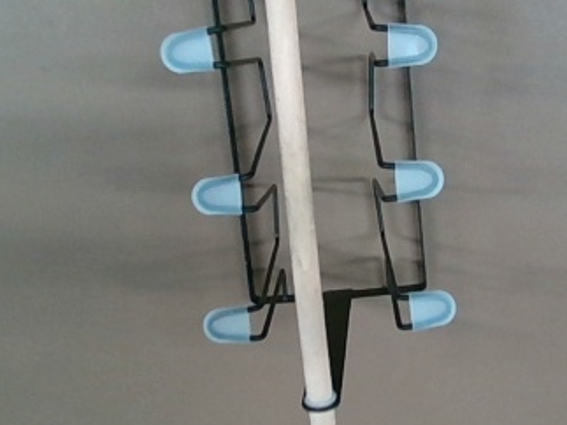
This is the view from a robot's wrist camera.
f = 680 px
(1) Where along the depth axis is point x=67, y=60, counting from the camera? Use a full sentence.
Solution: The distance between the camera and point x=67, y=60 comes out to 50.1 centimeters.
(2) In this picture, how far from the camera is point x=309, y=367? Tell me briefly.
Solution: Point x=309, y=367 sits 33.6 centimeters from the camera.
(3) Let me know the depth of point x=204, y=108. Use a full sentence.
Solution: From where the picture was taken, point x=204, y=108 is about 49.6 centimeters away.
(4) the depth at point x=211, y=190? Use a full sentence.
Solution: From the viewpoint of this photo, point x=211, y=190 is 35.1 centimeters away.
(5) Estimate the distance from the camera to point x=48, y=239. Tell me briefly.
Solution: The distance between the lens and point x=48, y=239 is 53.6 centimeters.
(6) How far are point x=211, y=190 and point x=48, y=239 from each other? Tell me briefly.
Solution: distance from point x=211, y=190 to point x=48, y=239 is roughly 23.5 centimeters
